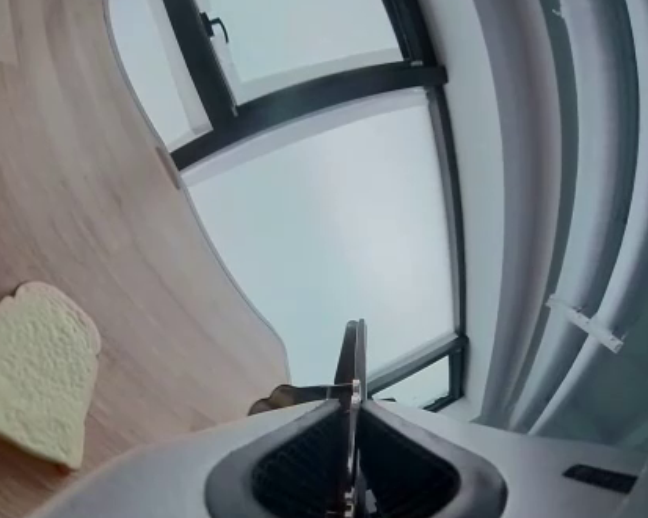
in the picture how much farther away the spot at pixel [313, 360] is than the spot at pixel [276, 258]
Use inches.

11.5 inches

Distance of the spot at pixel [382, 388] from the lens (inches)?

59.1 inches

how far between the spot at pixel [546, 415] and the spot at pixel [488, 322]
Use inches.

37.7 inches

